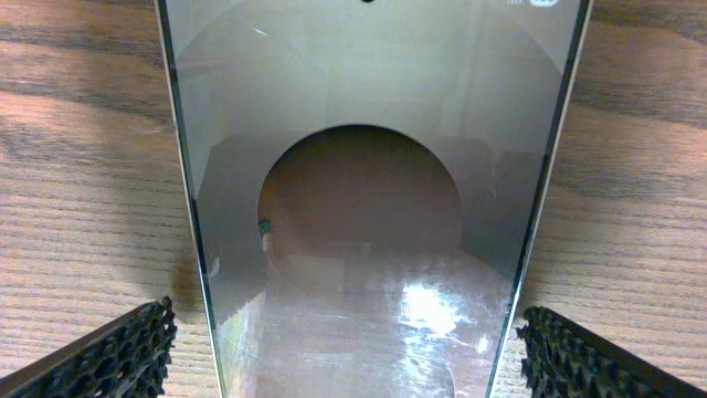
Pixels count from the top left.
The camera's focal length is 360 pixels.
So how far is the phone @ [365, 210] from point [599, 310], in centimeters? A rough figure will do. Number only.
7

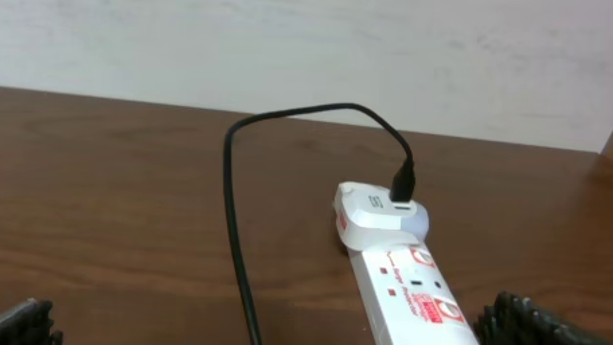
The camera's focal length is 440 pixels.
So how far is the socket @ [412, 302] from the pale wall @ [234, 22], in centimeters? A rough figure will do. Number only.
41

